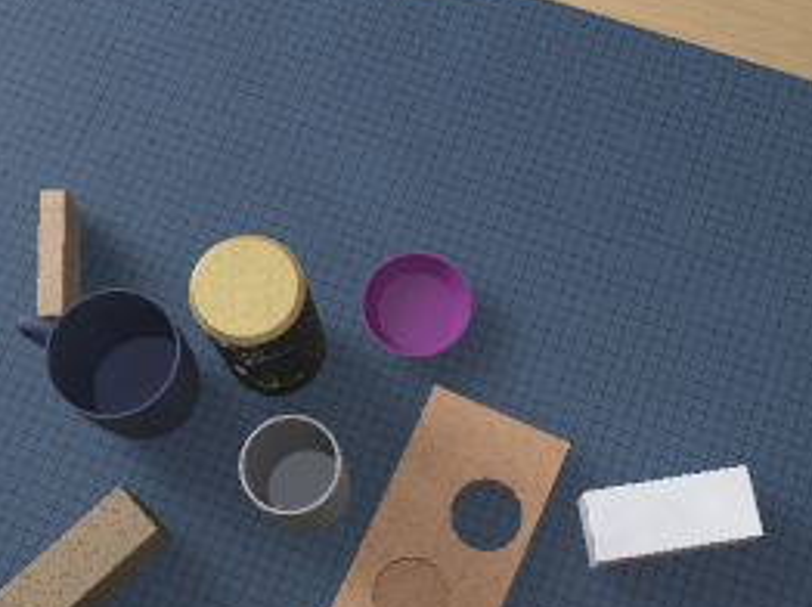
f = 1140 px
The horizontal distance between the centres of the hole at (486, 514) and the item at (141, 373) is 23.7 centimetres.
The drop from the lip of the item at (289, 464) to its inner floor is 8.2 centimetres.
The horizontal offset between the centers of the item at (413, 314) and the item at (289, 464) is 13.9 centimetres.
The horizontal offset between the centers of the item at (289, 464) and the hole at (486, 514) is 11.4 centimetres.
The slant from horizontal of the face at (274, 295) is 0°.
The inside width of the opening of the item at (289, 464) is 5.3 centimetres.
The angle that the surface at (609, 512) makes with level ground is 1°.
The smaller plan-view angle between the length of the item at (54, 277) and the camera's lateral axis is 86°.
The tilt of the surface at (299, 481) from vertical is 90°.
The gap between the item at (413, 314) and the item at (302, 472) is 7.5 centimetres.
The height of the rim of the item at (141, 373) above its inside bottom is 7.8 centimetres.
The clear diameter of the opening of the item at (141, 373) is 7.6 centimetres.
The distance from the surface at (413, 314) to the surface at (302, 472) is 12.8 centimetres.
